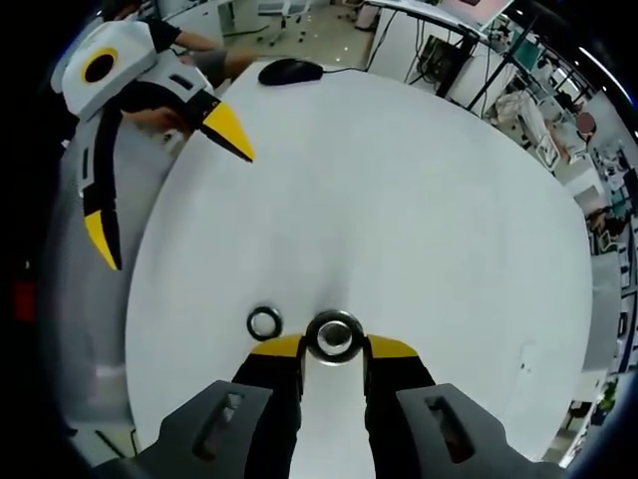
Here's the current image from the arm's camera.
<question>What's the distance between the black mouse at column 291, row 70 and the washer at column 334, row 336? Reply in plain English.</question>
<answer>Straight-line distance, the black mouse at column 291, row 70 to the washer at column 334, row 336: 372 mm.</answer>
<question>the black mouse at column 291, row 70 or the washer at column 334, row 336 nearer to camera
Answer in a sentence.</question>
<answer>The nearer to the camera, of the black mouse at column 291, row 70 and the washer at column 334, row 336, is the washer.</answer>
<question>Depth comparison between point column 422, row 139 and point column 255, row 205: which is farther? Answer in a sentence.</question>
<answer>In terms of distance to the camera, between point column 422, row 139 and point column 255, row 205 the larger belongs to point column 422, row 139.</answer>
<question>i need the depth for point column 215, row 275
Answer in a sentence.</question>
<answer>The distance from the camera to point column 215, row 275 comes out to 193 mm.</answer>
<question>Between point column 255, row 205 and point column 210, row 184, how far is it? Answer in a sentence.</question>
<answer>From point column 210, row 184 to point column 255, row 205 it is 69 mm.</answer>
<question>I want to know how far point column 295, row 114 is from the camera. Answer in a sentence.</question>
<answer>From the viewpoint of this photo, point column 295, row 114 is 255 mm away.</answer>
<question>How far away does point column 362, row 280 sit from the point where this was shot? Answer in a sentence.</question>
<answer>The distance from the camera to point column 362, row 280 comes out to 203 mm.</answer>
